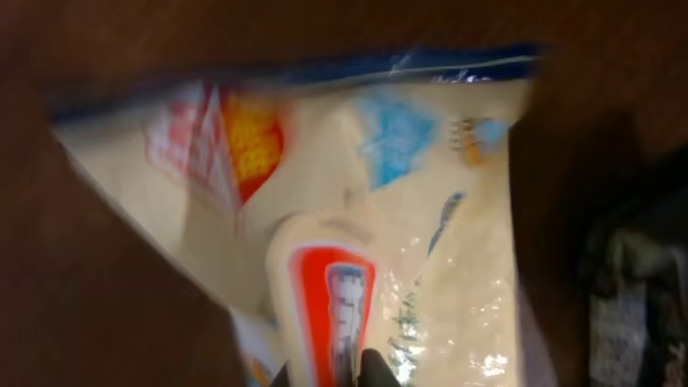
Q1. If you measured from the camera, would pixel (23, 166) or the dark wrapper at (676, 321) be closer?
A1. the dark wrapper at (676, 321)

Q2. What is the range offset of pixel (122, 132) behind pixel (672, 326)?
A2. approx. 0.03 m

